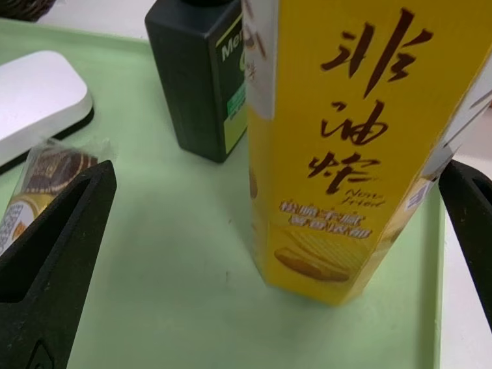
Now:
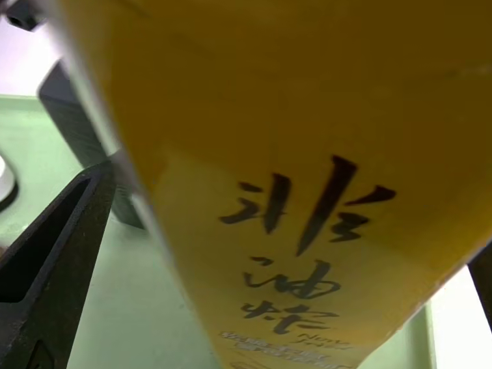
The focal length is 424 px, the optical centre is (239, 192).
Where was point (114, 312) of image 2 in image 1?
[172, 220]
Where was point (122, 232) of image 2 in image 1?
[182, 157]
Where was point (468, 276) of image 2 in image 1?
hidden
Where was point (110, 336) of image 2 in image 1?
[167, 239]
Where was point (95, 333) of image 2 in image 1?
[155, 235]
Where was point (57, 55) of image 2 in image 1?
[130, 2]
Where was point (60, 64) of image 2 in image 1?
out of view
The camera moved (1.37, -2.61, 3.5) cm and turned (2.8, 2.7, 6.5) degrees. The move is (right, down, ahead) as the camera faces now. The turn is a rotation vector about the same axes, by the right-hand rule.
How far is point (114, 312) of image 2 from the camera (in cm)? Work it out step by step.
Match in image 1: (172, 220)
Lens distortion: small
Corrected for the turn = (172, 220) rotated by (-2.8, -2.7, -6.5) degrees = (156, 250)
Shift in y = 250 - 312 = -62 px
Pixels from centre = 250 - 192 = 58 px
Depth = (focal length * move down - pixels from centre * move ahead) / shift = (424 * (-2.61) - 58 * 3.5) / (-62) = (-1106.64 - 203) / (-62) = -1309.64 / (-62) = 21.1 cm
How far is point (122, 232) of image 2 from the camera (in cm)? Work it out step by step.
Match in image 1: (182, 157)
Lens distortion: small
Corrected for the turn = (182, 157) rotated by (-2.8, -2.7, -6.5) degrees = (159, 185)
Shift in y = 185 - 232 = -47 px
Pixels from centre = 185 - 192 = -7 px
Depth = (focal length * move down - pixels from centre * move ahead) / shift = (424 * (-2.61) - (-7) * 3.5) / (-47) = (-1106.64 - (-24.5)) / (-47) = -1082.14 / (-47) = 23.0 cm
